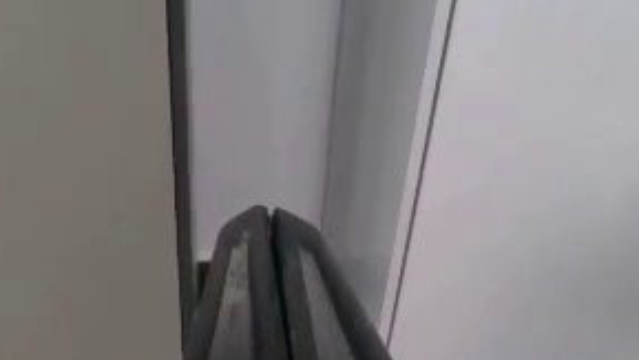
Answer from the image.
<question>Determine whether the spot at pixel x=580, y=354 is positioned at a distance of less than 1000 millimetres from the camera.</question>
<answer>yes</answer>
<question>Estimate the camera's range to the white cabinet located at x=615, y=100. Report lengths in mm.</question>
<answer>507 millimetres</answer>
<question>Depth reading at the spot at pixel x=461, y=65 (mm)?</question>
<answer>475 millimetres</answer>
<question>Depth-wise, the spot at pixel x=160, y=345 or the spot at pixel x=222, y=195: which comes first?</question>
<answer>the spot at pixel x=160, y=345</answer>
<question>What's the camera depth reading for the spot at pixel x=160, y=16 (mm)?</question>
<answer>440 millimetres</answer>
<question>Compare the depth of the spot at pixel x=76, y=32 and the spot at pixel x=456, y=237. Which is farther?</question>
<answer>the spot at pixel x=456, y=237</answer>
